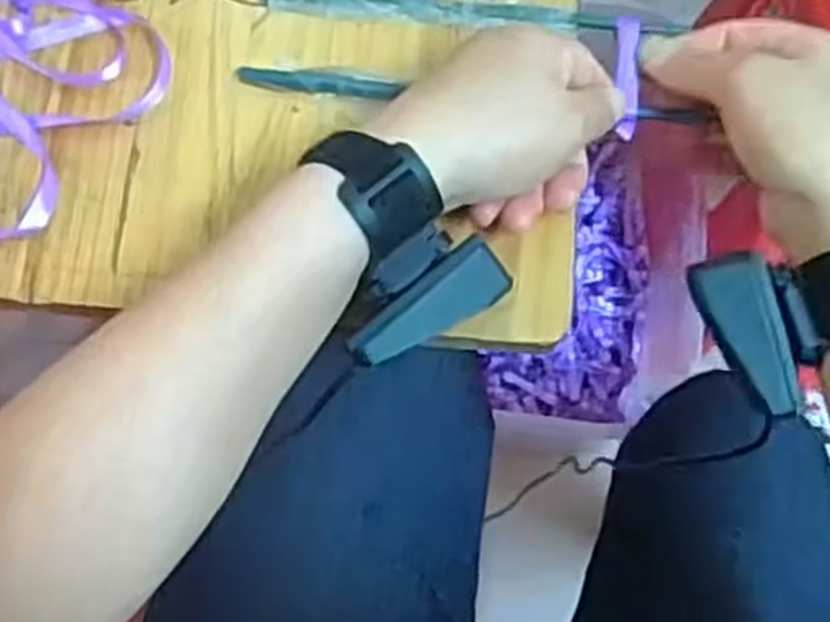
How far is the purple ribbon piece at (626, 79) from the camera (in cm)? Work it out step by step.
Edge pixels: (629, 16), (626, 141)
Physical size ~ 5.8 cm
Size in pixels = sqrt((629 - 626)**2 + (141 - 16)**2) = 125 px
Focal length ~ 1000 px
Depth = focal length * physical size / size in pixels = 1000 * 5.8 / 125 = 46.4 cm
